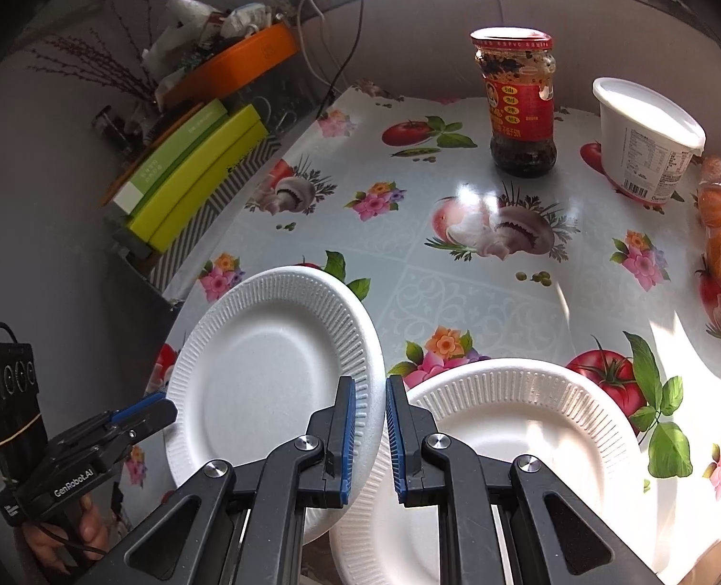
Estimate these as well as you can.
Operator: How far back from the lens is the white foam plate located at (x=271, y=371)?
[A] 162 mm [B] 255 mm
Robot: A
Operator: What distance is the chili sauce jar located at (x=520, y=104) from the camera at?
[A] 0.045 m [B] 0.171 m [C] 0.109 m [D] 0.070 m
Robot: B
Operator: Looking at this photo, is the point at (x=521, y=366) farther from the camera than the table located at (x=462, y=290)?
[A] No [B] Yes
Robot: A
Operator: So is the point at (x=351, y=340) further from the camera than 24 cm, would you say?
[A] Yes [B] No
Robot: B
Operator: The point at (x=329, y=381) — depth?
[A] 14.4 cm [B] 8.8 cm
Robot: A
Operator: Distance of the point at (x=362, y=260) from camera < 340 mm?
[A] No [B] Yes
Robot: B
